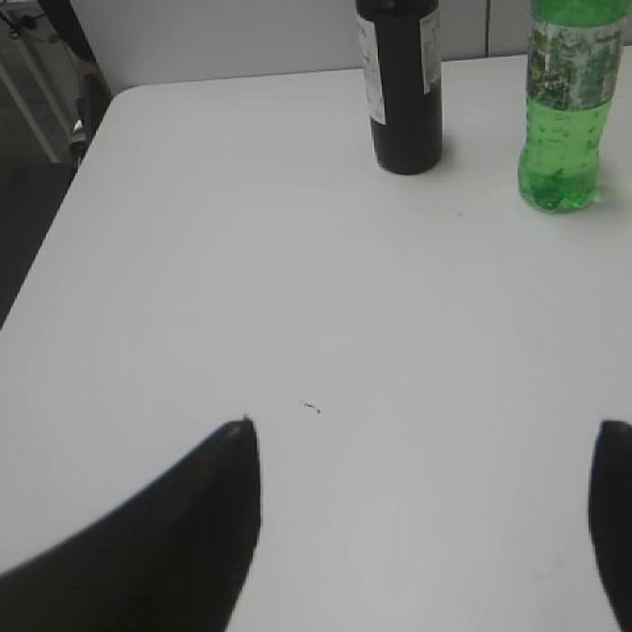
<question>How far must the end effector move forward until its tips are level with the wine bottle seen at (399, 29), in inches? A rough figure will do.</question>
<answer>The wine bottle seen at (399, 29) is 14in ahead.</answer>
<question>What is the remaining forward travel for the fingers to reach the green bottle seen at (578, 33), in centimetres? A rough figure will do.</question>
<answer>The green bottle seen at (578, 33) is 31cm ahead.</answer>
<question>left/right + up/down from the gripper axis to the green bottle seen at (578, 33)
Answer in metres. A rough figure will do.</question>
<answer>Move the gripper 0.09m to the right and 0.08m up.</answer>
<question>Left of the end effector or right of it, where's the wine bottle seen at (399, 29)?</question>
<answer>Confirmed: left.</answer>
